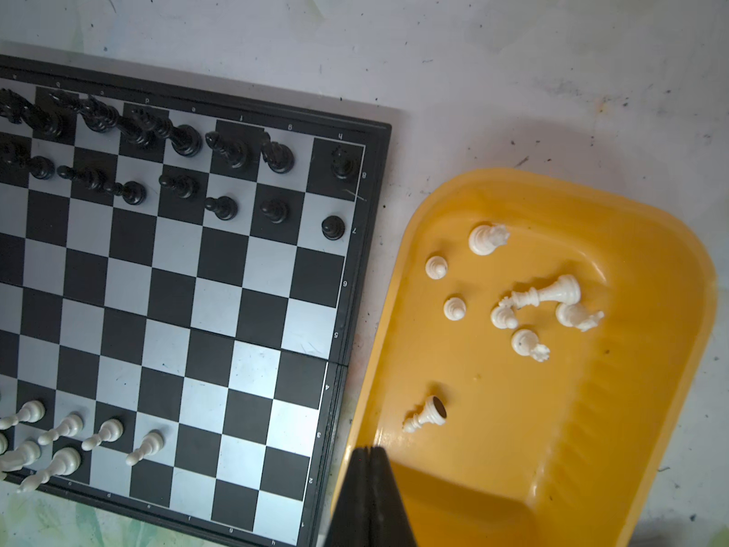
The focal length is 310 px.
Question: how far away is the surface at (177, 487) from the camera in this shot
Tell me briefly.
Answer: Estimated at 23.7 cm.

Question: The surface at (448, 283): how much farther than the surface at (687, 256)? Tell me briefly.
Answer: Looks like 7.1 cm.

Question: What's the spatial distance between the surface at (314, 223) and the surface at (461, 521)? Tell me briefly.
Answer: approx 23.9 cm

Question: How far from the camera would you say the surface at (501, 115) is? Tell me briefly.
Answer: 22.1 cm or so.

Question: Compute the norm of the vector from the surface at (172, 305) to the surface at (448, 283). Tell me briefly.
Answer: approx 20.6 cm

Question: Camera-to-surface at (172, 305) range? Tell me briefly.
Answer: It's about 23.0 cm away.

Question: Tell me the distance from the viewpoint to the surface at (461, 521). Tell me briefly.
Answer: About 22.7 cm from the camera.

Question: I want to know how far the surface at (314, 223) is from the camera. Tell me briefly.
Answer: That's 21.6 cm.

